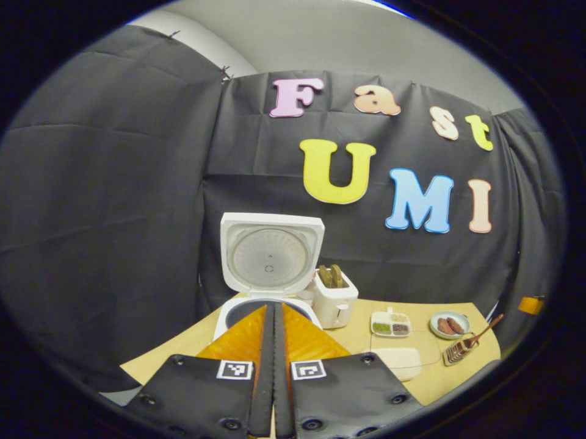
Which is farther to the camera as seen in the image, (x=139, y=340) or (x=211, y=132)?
(x=211, y=132)

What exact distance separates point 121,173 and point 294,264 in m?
0.744

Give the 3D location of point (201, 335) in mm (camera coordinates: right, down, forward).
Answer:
(-279, 420, 464)

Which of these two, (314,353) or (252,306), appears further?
(252,306)

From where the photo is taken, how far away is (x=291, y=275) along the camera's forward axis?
1.720 feet

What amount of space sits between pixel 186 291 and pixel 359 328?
2.857 ft

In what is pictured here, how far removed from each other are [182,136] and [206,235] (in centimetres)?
62.4

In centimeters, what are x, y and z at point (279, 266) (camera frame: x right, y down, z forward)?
(-3.6, 14.3, 51.1)

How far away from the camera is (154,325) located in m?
0.651

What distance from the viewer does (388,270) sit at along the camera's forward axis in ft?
2.800

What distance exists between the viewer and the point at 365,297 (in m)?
0.878

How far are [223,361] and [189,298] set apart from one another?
1077 mm

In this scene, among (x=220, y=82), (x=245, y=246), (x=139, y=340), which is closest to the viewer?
(x=245, y=246)

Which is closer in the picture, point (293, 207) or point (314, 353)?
point (314, 353)

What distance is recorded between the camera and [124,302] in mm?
523

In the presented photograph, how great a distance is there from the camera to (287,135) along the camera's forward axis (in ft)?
2.975

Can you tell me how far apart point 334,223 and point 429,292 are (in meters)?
0.699

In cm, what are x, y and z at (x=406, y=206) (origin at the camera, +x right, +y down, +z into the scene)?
(53.4, -7.2, 80.6)

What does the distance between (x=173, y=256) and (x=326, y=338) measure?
3.088ft

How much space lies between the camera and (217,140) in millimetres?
990

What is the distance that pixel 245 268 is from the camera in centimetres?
49.7

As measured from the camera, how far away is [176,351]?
357mm

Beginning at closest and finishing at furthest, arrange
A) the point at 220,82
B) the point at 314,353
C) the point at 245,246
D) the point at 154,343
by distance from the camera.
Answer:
the point at 314,353 → the point at 245,246 → the point at 154,343 → the point at 220,82
